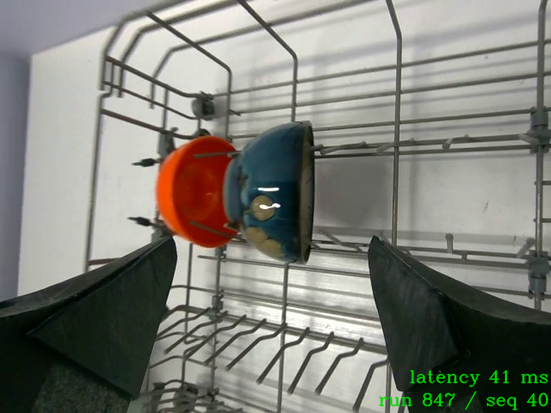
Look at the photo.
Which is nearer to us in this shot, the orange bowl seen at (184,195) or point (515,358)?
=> point (515,358)
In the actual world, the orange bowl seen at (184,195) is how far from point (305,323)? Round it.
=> approximately 19 centimeters
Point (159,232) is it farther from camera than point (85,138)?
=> no
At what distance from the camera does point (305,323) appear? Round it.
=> approximately 38 centimeters
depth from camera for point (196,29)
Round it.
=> approximately 48 centimeters
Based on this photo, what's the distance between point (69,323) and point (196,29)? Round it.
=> approximately 49 centimeters
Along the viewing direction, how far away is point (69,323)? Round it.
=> approximately 8 centimeters
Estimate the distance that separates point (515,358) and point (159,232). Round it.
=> approximately 38 centimeters
